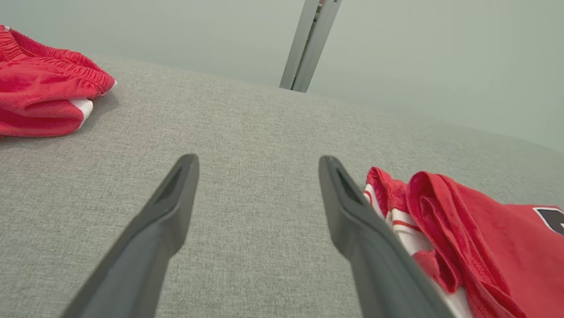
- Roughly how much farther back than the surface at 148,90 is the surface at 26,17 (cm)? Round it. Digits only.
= 25
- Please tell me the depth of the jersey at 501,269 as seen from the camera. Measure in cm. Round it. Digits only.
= 22
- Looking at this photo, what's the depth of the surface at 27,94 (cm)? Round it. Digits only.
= 19
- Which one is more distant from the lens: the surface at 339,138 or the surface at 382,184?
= surface at 339,138
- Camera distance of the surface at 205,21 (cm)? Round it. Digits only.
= 64
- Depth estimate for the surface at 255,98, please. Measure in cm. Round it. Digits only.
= 39
